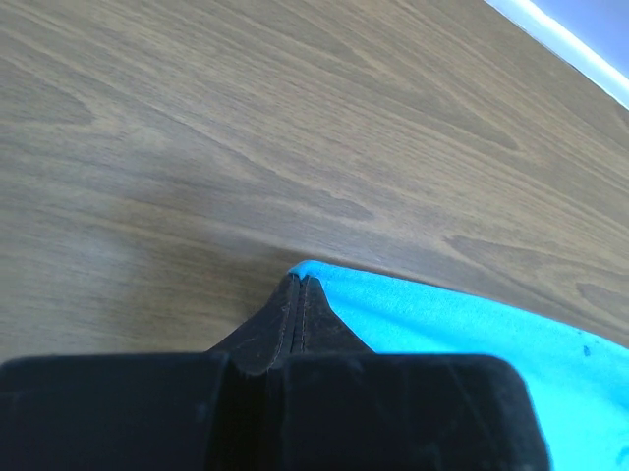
pixel (495, 223) depth value ... 237 mm
pixel (454, 172) depth value ... 224 mm
distance from camera to pixel (311, 311) ... 104 mm
